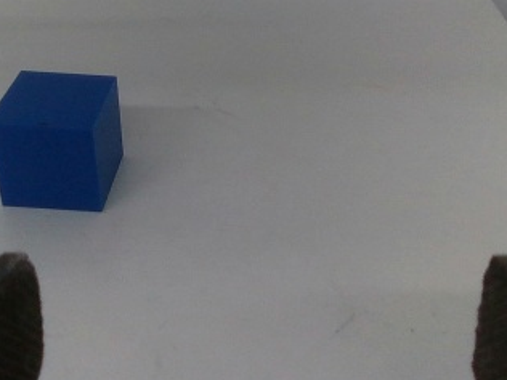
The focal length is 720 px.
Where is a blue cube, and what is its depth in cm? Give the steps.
Pixel: (55, 141)
Edge pixels: (50, 209), (58, 73)
Apparent span = √((58 − 50)² + (209 − 73)²) = 136 px
Actual span ≈ 6.9 cm
Depth = focal length × actual span / apparent span = 720 × 6.9 / 136 = 36.5 cm
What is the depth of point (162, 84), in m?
0.472
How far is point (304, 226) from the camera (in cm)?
35.4
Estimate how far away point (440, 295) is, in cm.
31.7
